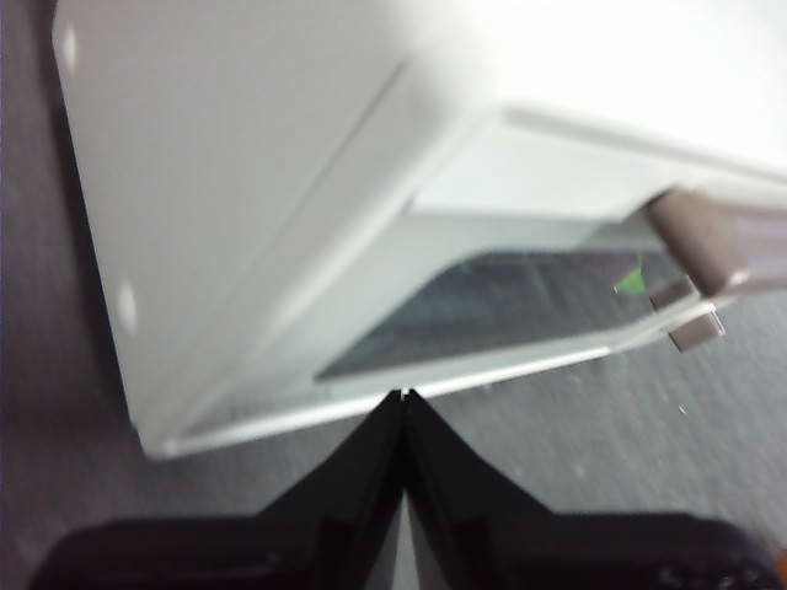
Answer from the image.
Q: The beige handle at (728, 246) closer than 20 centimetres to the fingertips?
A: yes
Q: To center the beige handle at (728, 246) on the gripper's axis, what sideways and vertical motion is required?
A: right 7.4 centimetres / up 3.6 centimetres
